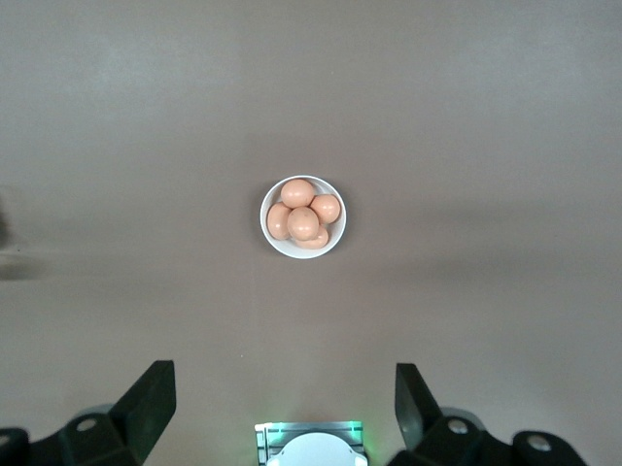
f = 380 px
**Say whether the surface at [82, 97] is located less than 0.2 metres from the camera that shot this.**
no

**need distance the surface at [74, 265] to the bowl at [302, 217]**
approximately 0.385 metres

**distance camera the surface at [471, 383]**
approximately 0.661 metres

